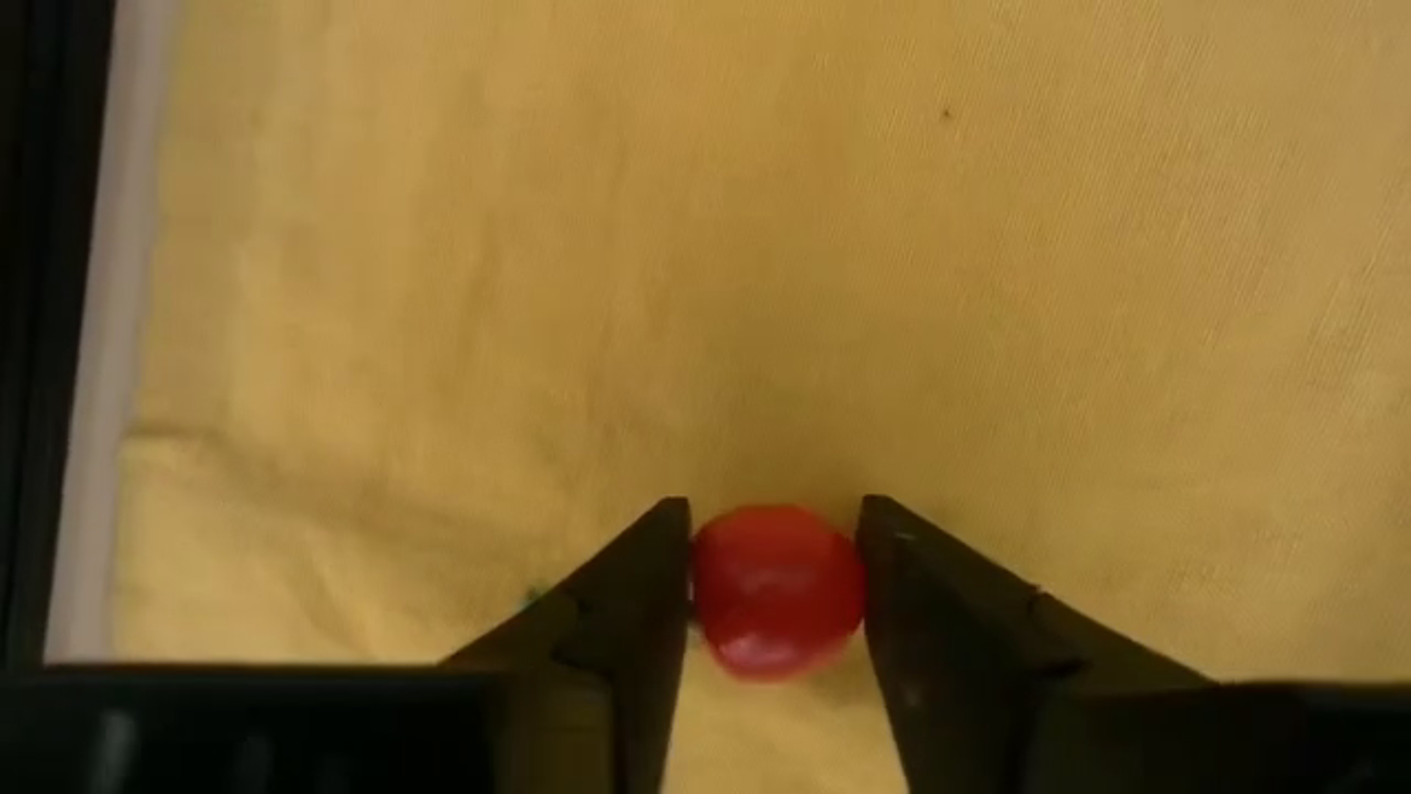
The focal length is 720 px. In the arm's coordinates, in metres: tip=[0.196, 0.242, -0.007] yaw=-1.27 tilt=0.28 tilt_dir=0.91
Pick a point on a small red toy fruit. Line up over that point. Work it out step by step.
Small red toy fruit: at (774, 589)
Going straight down, the gripper lands at: (778, 530)
Gap right in the picture ≈ 0.000 m
Gap up in the picture ≈ -0.004 m
Picture right, in the arm's axes = (cos(yaw), sin(yaw)) = (cos(-1.27), sin(-1.27)) = (0.296, -0.955)
Picture up, in the arm's axes = (-sin(yaw), cos(yaw)) = (0.955, 0.296)
Move = gap right × picture right + gap up × picture up = 0.000 × (0.296, -0.955) + (-0.004) × (0.955, 0.296) = (-0.004, -0.001) m
Target = tip + move = (0.196, 0.242) + (-0.004, -0.001) = (0.192, 0.241) m
Distance to move = √((-0.004)² + (-0.001)²) = 0.004 m
Lined up before moving (within 0.02 m)? 0.004 < 0.02, so yes
